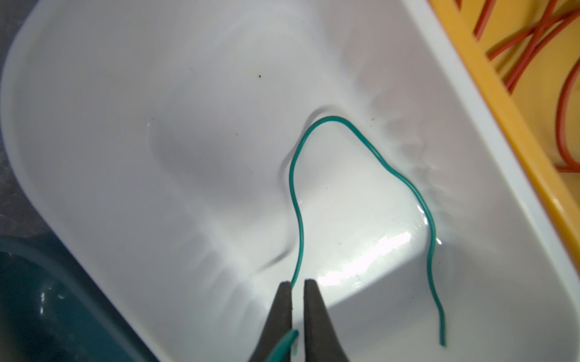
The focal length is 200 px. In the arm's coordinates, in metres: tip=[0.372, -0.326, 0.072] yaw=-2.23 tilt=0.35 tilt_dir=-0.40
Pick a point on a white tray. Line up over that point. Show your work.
White tray: pixel (126, 141)
Going straight down, the gripper lands at: (298, 243)
Gap right in the picture ≈ -0.107 m
Gap up in the picture ≈ 0.069 m
Picture right, in the arm's axes = (cos(yaw), sin(yaw)) = (cos(-2.23), sin(-2.23)) = (-0.612, -0.790)
Picture up, in the arm's axes = (-sin(yaw), cos(yaw)) = (0.790, -0.612)
Move = gap right * picture right + gap up * picture up = -0.107 * (-0.612, -0.790) + 0.069 * (0.790, -0.612) = (0.120, 0.042) m
New position = tip + move = (0.372, -0.326) + (0.120, 0.042) = (0.492, -0.284) m
Distance to move = sqrt(0.120^2 + 0.042^2) = 0.127 m
Already lined up (within 0.02 m)? 0.127 >= 0.02, so no
